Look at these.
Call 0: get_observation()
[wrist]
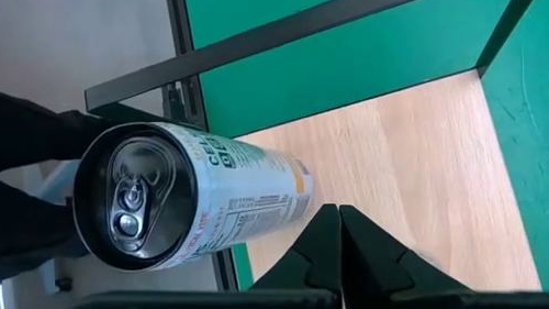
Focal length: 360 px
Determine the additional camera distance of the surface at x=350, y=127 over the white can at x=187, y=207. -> Something like 0.137 m.
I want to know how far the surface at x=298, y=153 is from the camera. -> 0.273 m.
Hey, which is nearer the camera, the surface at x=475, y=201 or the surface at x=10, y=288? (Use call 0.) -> The surface at x=475, y=201 is closer.
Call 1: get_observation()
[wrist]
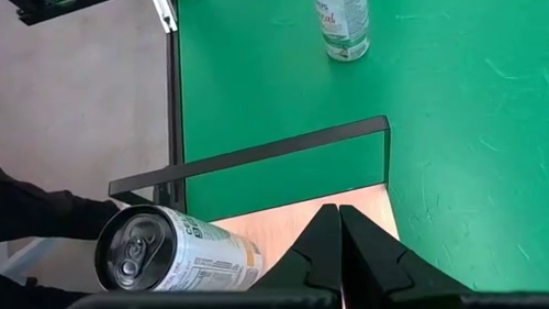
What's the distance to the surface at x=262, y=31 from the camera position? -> Somewhere near 0.513 m.
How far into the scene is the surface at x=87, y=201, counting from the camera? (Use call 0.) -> About 0.137 m.
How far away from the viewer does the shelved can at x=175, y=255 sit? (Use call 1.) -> Roughly 0.204 m from the viewpoint.
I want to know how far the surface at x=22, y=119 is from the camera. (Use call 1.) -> Its depth is about 1.793 m.
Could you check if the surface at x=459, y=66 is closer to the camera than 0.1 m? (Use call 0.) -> no
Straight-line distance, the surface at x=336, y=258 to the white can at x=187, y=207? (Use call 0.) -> Approximately 0.068 m.
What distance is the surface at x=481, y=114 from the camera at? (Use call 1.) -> Looks like 0.385 m.
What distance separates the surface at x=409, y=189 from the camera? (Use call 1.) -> The camera is 0.376 m from the surface at x=409, y=189.
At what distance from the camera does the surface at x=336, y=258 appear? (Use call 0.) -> I'd say 0.070 m.
